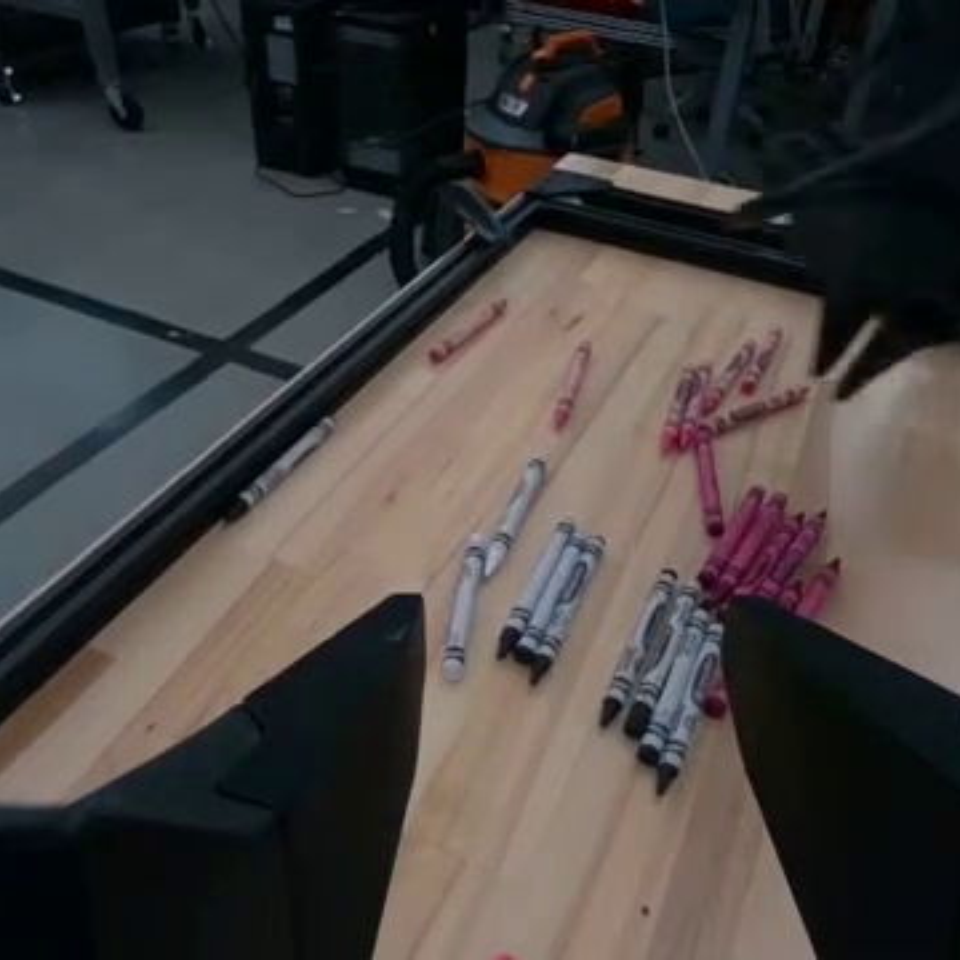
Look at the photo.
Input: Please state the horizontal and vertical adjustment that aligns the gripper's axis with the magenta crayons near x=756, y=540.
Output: 10.7 cm right; 11.1 cm down
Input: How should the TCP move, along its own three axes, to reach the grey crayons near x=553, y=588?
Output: 0.7 cm right; 11.8 cm down; 25.2 cm forward
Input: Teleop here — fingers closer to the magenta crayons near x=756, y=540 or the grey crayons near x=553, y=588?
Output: the grey crayons
